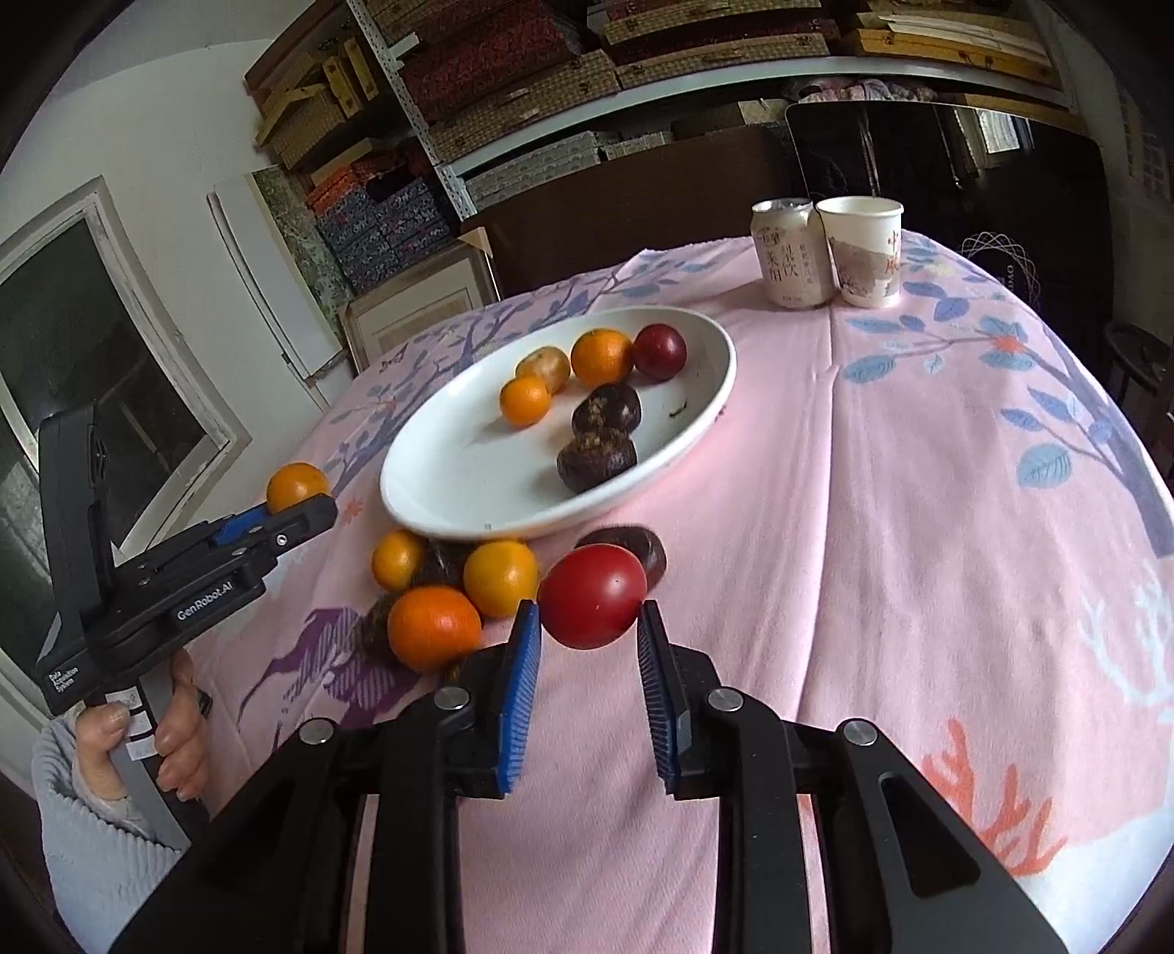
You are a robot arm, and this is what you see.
[request] Suppose a cable pulls the paper cup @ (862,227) and the red round fruit @ (593,594) toward the lens at the same speed. Does the red round fruit @ (593,594) arrive first?
[reply] Yes.
[request] With +z pointing forward from the camera, does the red round fruit @ (593,594) have the lesser z coordinate compared with the paper cup?
[reply] Yes.
[request] To approach the red round fruit @ (593,594) from the side facing the paper cup, do I come in from the left or right, in the camera view?
[reply] Right.
[request] Suppose the image is mirrored across its horizontal midline. Is the pink flowered cloth @ (919,528) then right or left of centre?
[reply] Right.
